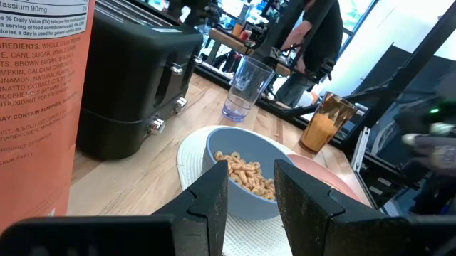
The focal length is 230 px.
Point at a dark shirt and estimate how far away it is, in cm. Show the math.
Location: (323, 47)
Edge pixels: (316, 31), (340, 45)
Span in pixels = √((340 − 316)² + (45 − 31)²) = 28 px
Physical span ≈ 25.5 cm
Depth = focal length × physical span / span in pixels = 230 × 25.5 / 28 = 209.5 cm
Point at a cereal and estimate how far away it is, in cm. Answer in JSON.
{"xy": [244, 173], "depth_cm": 32.8}
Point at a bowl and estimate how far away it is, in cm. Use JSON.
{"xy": [230, 139], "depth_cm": 37.0}
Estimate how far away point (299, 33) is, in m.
1.98
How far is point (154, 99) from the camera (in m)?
0.31
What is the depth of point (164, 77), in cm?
29.9
